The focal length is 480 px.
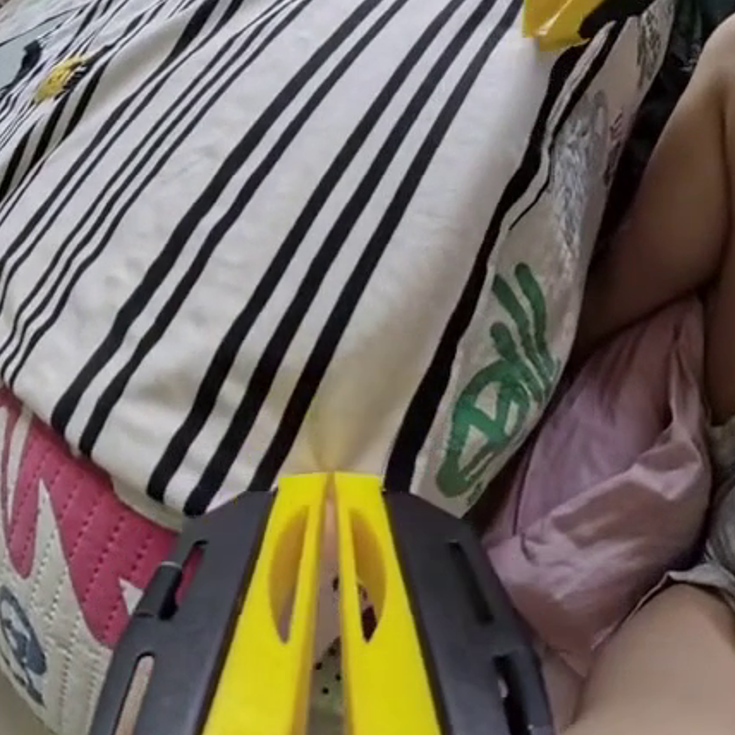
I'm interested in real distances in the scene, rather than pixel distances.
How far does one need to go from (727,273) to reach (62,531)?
57.1 centimetres

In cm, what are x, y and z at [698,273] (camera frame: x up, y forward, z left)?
(11.3, 44.8, -34.8)

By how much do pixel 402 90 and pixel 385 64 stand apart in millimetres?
30

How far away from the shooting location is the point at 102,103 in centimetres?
34.7

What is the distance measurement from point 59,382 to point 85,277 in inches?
2.61

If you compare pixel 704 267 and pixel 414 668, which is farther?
pixel 704 267

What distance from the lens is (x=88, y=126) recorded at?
0.34 m

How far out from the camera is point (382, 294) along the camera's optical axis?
207mm

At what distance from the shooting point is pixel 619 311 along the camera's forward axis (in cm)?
53.8

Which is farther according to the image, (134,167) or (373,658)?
(134,167)

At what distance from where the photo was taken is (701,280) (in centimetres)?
45.6

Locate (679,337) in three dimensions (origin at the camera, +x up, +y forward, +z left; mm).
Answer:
(47, 488, -351)

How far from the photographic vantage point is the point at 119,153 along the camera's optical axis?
0.30m

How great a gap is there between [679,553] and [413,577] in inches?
18.36

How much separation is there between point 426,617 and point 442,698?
0.02 metres

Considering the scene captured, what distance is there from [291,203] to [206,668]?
0.702 feet

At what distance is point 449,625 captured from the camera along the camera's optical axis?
0.07 meters

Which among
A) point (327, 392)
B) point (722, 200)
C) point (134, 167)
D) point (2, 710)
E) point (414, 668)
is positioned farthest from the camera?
point (2, 710)

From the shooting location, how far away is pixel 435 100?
0.24 meters

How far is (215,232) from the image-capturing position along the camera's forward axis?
0.765 feet

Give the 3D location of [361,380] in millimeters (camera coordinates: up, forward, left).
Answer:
(-5, 196, 2)

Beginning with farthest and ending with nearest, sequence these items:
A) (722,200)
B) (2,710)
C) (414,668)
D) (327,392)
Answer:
1. (2,710)
2. (722,200)
3. (327,392)
4. (414,668)

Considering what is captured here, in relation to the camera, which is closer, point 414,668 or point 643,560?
point 414,668
